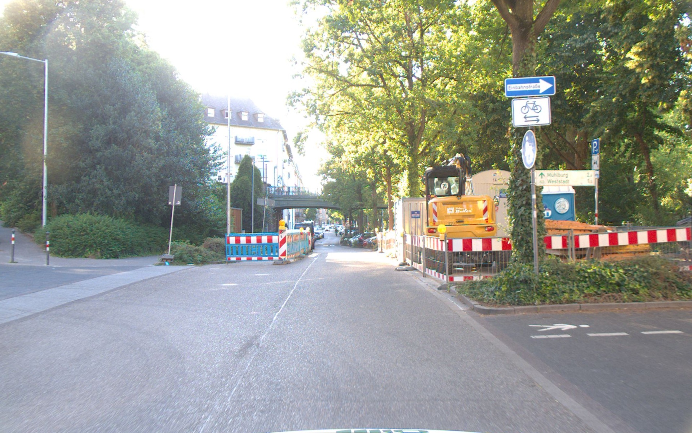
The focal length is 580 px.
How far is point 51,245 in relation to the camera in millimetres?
18761

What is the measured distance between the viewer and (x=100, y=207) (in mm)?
24971

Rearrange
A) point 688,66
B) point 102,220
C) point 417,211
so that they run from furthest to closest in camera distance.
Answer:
point 102,220
point 417,211
point 688,66

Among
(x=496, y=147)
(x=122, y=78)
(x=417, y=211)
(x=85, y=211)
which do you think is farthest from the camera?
(x=496, y=147)

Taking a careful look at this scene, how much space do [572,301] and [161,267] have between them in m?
13.5

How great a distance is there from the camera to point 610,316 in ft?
27.2

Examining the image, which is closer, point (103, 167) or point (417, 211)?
point (417, 211)

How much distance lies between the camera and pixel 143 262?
21271 mm

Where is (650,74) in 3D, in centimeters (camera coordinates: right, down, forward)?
(896, -395, 1748)

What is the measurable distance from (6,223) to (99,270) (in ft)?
61.1

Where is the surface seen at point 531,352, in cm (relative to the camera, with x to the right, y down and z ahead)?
(202, 149, 653)

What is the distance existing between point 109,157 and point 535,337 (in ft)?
70.7

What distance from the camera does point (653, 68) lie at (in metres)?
17.7

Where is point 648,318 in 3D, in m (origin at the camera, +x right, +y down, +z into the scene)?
(4.15, 1.40, 8.13)

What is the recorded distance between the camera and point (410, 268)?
17128 mm

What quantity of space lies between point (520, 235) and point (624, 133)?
52.5ft

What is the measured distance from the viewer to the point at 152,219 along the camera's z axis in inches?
1149

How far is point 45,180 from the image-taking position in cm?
2470

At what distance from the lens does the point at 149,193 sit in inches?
1163

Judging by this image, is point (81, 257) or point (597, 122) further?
point (597, 122)

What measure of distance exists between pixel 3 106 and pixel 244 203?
28.7 metres

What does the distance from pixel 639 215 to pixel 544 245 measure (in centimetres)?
1338
